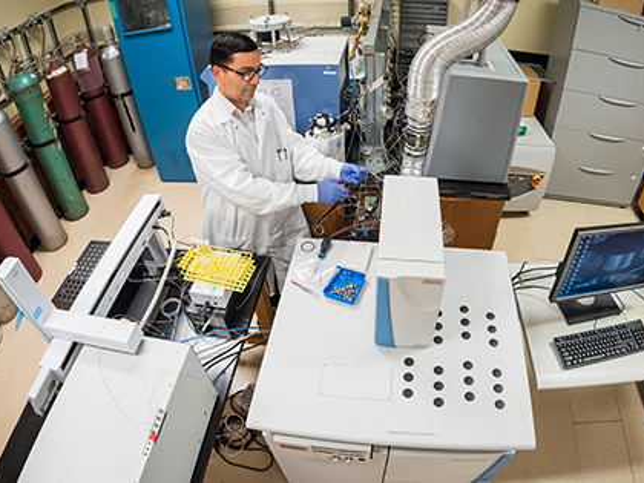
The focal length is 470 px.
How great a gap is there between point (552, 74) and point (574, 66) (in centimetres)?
27

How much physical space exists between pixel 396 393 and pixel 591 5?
2.51 meters

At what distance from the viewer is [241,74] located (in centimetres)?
172

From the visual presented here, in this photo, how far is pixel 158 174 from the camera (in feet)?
12.5

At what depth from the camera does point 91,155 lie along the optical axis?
11.5ft

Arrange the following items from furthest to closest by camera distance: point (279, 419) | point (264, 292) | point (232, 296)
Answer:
point (264, 292) > point (232, 296) > point (279, 419)

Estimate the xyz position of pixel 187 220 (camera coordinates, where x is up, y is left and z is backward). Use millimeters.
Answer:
(148, 920, -3338)

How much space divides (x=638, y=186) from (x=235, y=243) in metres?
2.88

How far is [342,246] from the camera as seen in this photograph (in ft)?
5.96

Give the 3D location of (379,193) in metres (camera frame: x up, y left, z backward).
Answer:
(0.22, -0.27, -2.21)

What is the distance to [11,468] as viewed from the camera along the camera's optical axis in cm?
133

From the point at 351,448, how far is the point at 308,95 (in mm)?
1589

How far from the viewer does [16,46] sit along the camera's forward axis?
3.15 m

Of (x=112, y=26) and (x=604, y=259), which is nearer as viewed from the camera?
(x=604, y=259)

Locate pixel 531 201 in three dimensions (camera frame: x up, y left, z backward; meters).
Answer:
(0.27, -1.42, -3.12)

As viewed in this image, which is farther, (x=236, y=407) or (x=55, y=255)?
(x=55, y=255)

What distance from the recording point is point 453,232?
7.76 ft

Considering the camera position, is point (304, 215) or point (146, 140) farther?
point (146, 140)

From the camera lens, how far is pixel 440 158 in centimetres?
206

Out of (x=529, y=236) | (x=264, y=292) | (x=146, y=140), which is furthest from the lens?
(x=146, y=140)

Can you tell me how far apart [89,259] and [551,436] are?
2.03m

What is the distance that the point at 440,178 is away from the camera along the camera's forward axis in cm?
216

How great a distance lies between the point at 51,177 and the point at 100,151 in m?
0.69
